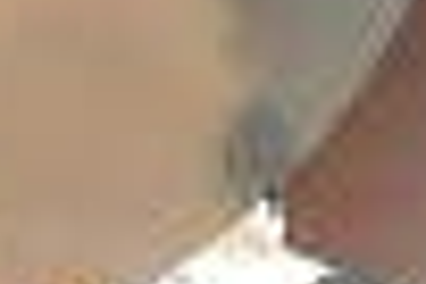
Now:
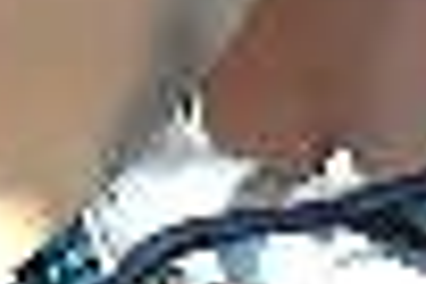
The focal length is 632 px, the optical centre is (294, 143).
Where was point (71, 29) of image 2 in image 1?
[168, 104]
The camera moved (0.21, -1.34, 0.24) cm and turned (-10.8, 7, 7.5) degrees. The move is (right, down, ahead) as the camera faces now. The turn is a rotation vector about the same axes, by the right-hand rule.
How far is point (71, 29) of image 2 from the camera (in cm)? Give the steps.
In image 1: (168, 104)
Lens distortion: too large to triangulate
Depth by eye: about 34.9 cm
